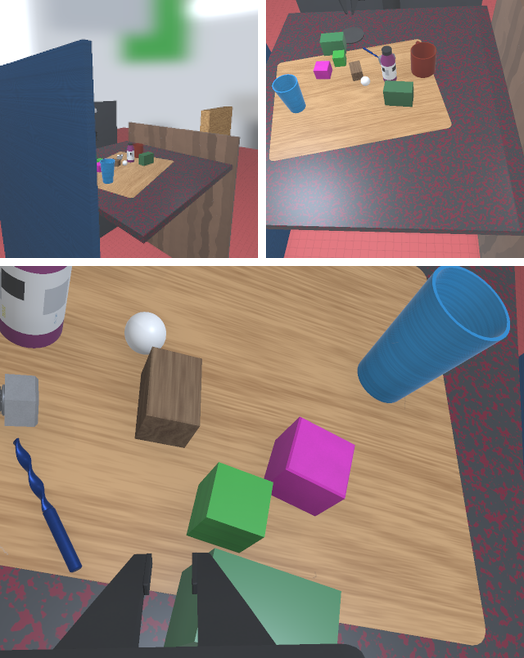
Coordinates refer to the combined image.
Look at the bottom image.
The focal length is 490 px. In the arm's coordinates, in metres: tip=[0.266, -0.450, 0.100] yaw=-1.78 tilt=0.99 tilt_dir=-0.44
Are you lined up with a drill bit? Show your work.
Drill bit: at (48, 511)
Going straight down, the gripper lands at: (108, 612)
Error right in the picture: about -0.041 m
Error up in the picture: about 0.055 m
Picture right, in the arm's axes = (cos(yaw), sin(yaw)) = (cos(-1.78), sin(-1.78)) = (-0.208, -0.978)
Picture up, in the arm's axes = (-sin(yaw), cos(yaw)) = (0.978, -0.208)
Move = error right * picture right + error up * picture up = -0.041 * (-0.208, -0.978) + 0.055 * (0.978, -0.208) = (0.062, 0.029) m
Target = tip + move = (0.266, -0.450) + (0.062, 0.029) = (0.328, -0.421) m
Distance to move = sqrt(0.062^2 + 0.029^2) = 0.068 m
Lined up (within 0.02 m)? 0.068 >= 0.02, so no
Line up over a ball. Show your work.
Ball: at (144, 332)
Going straight down, the gripper lands at: (108, 612)
Error right in the picture: about 0.008 m
Error up in the picture: about 0.187 m
Picture right, in the arm's axes = (cos(yaw), sin(yaw)) = (cos(-1.78), sin(-1.78)) = (-0.208, -0.978)
Picture up, in the arm's axes = (-sin(yaw), cos(yaw)) = (0.978, -0.208)
Move = error right * picture right + error up * picture up = 0.008 * (-0.208, -0.978) + 0.187 * (0.978, -0.208) = (0.181, -0.047) m
Target = tip + move = (0.266, -0.450) + (0.181, -0.047) = (0.447, -0.497) m
Distance to move = sqrt(0.181^2 + (-0.047)^2) = 0.187 m
Already lined up (within 0.02 m)? 0.187 >= 0.02, so no
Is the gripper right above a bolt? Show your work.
Bolt: at (7, 399)
Going straight down, the gripper lands at: (108, 612)
Error right in the picture: about -0.073 m
Error up in the picture: about 0.112 m
Picture right, in the arm's axes = (cos(yaw), sin(yaw)) = (cos(-1.78), sin(-1.78)) = (-0.208, -0.978)
Picture up, in the arm's axes = (-sin(yaw), cos(yaw)) = (0.978, -0.208)
Move = error right * picture right + error up * picture up = -0.073 * (-0.208, -0.978) + 0.112 * (0.978, -0.208) = (0.125, 0.048) m
Target = tip + move = (0.266, -0.450) + (0.125, 0.048) = (0.391, -0.402) m
Distance to move = sqrt(0.125^2 + 0.048^2) = 0.134 m
Lined up (within 0.02 m)? 0.134 >= 0.02, so no
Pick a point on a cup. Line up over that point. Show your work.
Cup: at (434, 334)
Going straight down, the gripper lands at: (108, 612)
Error right in the picture: about 0.211 m
Error up in the picture: about 0.192 m
Picture right, in the arm's axes = (cos(yaw), sin(yaw)) = (cos(-1.78), sin(-1.78)) = (-0.208, -0.978)
Picture up, in the arm's axes = (-sin(yaw), cos(yaw)) = (0.978, -0.208)
Move = error right * picture right + error up * picture up = 0.211 * (-0.208, -0.978) + 0.192 * (0.978, -0.208) = (0.144, -0.246) m
Target = tip + move = (0.266, -0.450) + (0.144, -0.246) = (0.410, -0.696) m
Distance to move = sqrt(0.144^2 + (-0.246)^2) = 0.285 m
Already lined up (within 0.02 m)? 0.285 >= 0.02, so no
